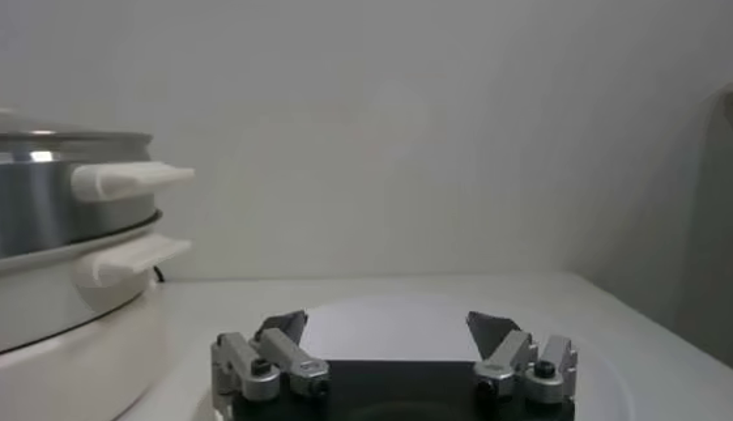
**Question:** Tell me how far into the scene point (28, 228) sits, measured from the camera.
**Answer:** Close to 26.0 centimetres.

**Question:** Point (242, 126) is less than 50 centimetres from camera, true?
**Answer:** no

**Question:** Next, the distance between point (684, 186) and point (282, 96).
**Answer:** Best guess: 61.8 centimetres.

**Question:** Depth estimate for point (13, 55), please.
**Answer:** It's about 62.1 centimetres away.

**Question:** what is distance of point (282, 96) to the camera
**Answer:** The depth is 62.3 centimetres.

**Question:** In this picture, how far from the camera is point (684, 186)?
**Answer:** 64.3 centimetres from the camera.

